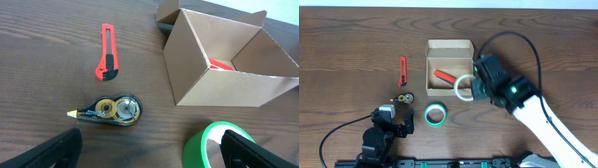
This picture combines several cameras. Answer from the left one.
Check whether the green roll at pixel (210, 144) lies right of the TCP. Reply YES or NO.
YES

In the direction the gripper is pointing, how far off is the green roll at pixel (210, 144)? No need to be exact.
about 4 inches

